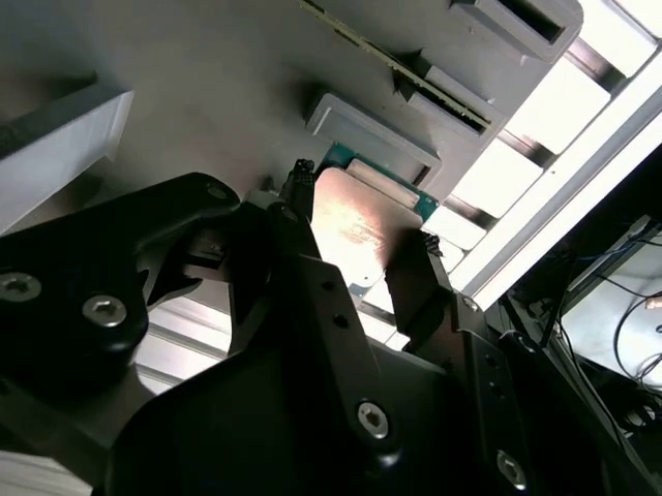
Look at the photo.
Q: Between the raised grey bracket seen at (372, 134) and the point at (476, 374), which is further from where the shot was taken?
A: raised grey bracket seen at (372, 134)
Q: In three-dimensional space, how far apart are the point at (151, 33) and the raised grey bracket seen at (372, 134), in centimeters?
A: 9.3
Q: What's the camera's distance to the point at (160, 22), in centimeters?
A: 15.3
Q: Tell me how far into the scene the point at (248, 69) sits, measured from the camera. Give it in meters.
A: 0.162
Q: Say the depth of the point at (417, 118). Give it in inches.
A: 6.8
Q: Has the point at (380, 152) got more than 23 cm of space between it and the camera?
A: no
